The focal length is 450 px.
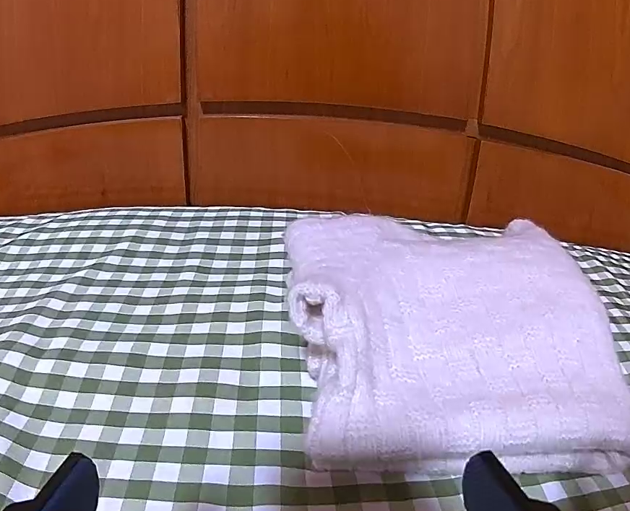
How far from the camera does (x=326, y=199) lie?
0.625m

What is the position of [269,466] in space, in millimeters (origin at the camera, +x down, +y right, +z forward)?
(117, -24, 227)

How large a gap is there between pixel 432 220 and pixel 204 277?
366 mm

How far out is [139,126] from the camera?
0.565 metres

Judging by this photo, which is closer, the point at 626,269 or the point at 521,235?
the point at 521,235

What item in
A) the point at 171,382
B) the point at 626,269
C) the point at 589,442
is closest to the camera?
the point at 589,442

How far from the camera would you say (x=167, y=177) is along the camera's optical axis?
1.966 ft

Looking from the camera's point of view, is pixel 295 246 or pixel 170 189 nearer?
pixel 295 246

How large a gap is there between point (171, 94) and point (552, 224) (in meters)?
0.596

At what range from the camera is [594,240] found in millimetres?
656

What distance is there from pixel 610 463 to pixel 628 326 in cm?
23.5

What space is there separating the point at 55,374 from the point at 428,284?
0.277m

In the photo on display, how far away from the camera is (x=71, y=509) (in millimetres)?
79

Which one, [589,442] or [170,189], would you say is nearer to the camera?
[589,442]

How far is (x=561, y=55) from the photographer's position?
1.732 ft

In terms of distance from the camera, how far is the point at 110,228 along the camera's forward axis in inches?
19.37

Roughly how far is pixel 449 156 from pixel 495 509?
57.2 cm

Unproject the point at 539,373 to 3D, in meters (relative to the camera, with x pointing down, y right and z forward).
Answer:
(0.065, 0.136, 0.235)

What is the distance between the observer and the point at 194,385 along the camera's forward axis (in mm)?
284

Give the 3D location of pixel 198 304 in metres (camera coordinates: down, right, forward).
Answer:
(0.041, -0.101, 0.374)

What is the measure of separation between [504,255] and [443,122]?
1.023 ft

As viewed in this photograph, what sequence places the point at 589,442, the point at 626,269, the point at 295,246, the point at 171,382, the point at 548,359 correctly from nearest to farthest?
1. the point at 589,442
2. the point at 548,359
3. the point at 171,382
4. the point at 295,246
5. the point at 626,269

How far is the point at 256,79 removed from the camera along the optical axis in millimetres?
551
